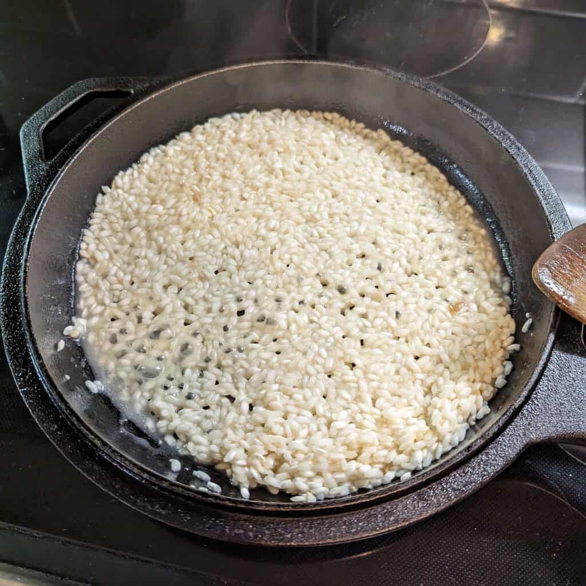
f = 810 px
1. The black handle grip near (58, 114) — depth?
40.0cm
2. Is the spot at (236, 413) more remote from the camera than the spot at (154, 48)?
no
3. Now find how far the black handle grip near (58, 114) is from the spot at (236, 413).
17.5cm
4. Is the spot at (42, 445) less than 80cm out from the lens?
yes
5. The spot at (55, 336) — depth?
36.6cm
